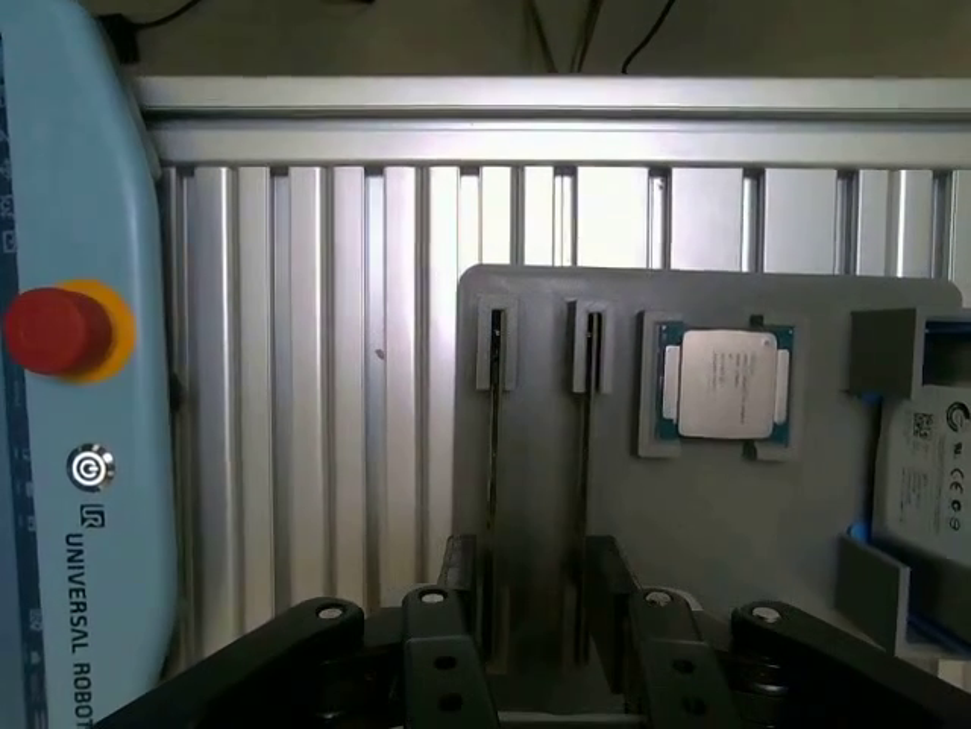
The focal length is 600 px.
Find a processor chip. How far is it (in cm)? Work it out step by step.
Location: (730, 365)
Edges: (728, 330), (728, 438)
Apparent span = 438 − 330 = 108 px
Real span ≈ 4.2 cm
Distance from the camera = focal length × real span ÷ apparent span = 600 × 4.2 ÷ 108 = 23.3 cm
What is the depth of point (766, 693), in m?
0.09
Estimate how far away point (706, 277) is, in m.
0.24
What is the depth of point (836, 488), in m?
0.25
